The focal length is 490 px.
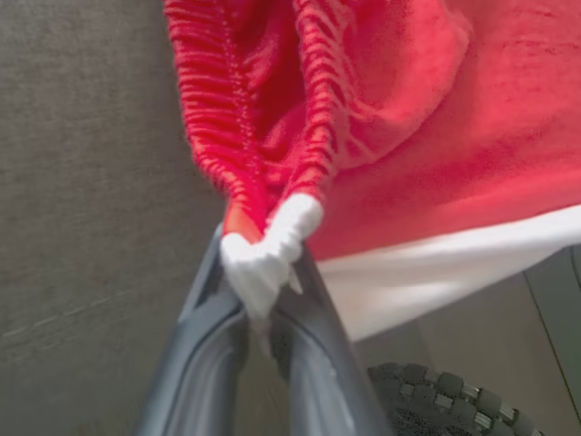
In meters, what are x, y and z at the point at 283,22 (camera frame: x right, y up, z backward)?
(-0.002, 0.050, -0.119)

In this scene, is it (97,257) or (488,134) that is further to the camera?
(488,134)

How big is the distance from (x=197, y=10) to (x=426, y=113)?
7.6 centimetres

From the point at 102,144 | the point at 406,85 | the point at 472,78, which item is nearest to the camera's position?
the point at 102,144

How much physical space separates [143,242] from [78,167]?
26 millimetres

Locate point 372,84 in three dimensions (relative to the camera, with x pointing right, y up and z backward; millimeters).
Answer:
(25, 40, -147)

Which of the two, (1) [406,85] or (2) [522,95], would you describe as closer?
(1) [406,85]

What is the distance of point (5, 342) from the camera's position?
0.11m

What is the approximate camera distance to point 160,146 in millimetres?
121

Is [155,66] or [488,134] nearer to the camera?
[155,66]

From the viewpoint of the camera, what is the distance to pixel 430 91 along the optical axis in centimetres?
15.1

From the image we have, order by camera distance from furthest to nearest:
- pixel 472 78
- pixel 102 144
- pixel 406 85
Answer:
pixel 472 78 > pixel 406 85 > pixel 102 144

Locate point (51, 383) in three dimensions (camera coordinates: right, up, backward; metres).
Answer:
(-0.060, -0.041, -0.122)

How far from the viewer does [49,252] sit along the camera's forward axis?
0.11 metres

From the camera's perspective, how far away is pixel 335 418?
0.07 m

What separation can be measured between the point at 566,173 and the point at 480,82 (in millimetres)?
44

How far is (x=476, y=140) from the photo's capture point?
0.544ft

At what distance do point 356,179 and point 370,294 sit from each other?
0.111 ft

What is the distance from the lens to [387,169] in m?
0.15

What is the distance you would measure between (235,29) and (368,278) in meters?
0.07

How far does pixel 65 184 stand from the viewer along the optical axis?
107mm

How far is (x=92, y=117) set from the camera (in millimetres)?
109

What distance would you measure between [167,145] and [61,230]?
0.03 metres
